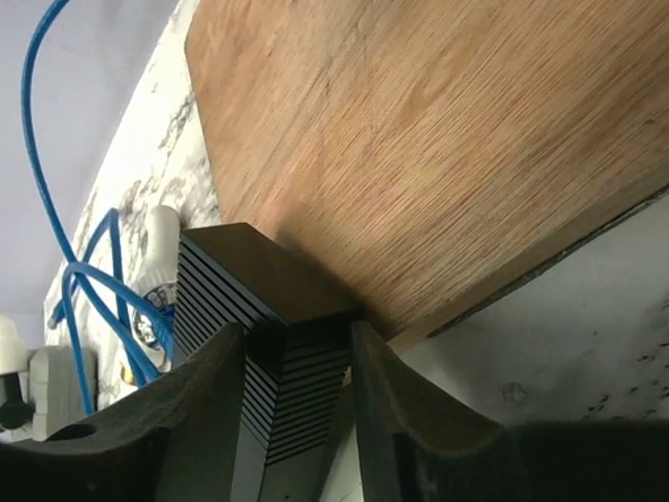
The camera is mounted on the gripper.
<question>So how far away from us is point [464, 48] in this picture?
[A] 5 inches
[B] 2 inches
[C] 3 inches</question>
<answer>A</answer>
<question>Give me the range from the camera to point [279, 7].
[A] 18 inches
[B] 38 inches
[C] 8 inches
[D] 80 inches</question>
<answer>C</answer>
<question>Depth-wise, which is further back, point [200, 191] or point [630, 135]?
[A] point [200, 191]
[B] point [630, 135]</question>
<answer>A</answer>
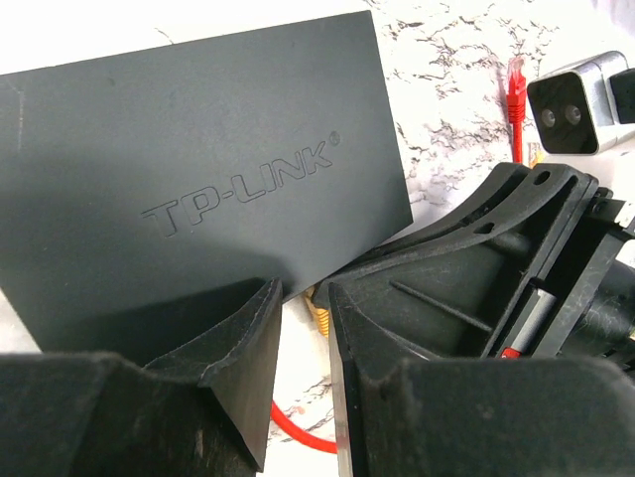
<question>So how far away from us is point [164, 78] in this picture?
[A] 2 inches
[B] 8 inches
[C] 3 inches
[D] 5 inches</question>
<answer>D</answer>
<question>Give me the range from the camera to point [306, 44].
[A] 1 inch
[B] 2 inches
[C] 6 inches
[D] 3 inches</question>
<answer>C</answer>
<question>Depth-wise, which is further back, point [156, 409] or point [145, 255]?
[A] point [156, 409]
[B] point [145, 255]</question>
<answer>B</answer>
